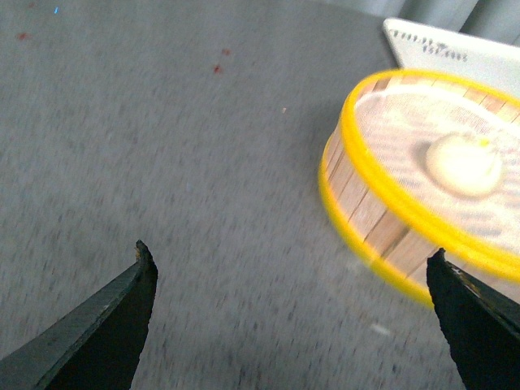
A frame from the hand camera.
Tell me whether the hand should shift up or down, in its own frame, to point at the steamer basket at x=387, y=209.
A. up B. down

B

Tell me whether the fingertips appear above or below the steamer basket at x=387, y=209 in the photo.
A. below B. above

A

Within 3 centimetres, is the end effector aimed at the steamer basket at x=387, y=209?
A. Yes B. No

B

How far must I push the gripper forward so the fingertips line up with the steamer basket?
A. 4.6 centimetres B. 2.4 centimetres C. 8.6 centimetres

C

